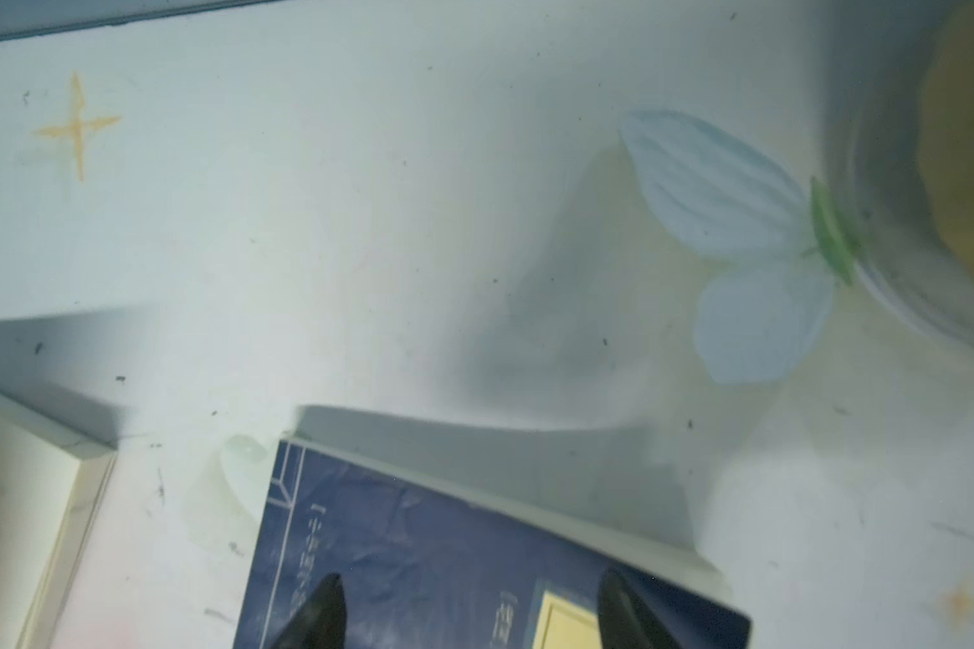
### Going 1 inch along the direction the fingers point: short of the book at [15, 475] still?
Yes.

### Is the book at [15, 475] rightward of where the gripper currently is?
No.

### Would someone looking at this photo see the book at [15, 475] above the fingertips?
Yes.

